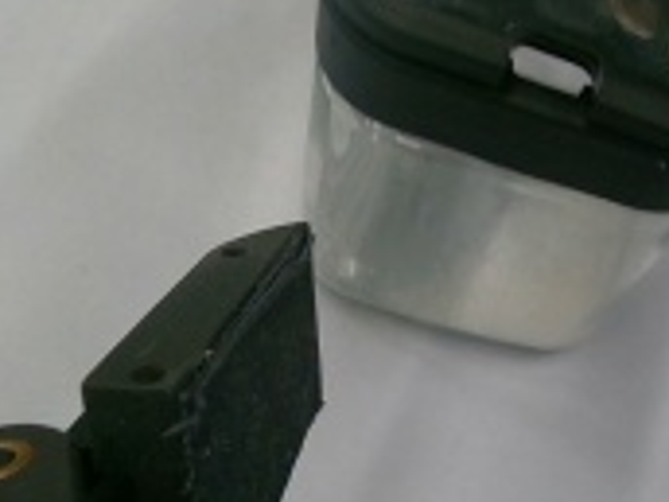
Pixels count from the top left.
camera range to the surface at (604, 126) = 119mm
the surface at (472, 418) camera range = 181mm
camera-nearest of the surface at (243, 359) and the surface at (103, 99) = the surface at (243, 359)
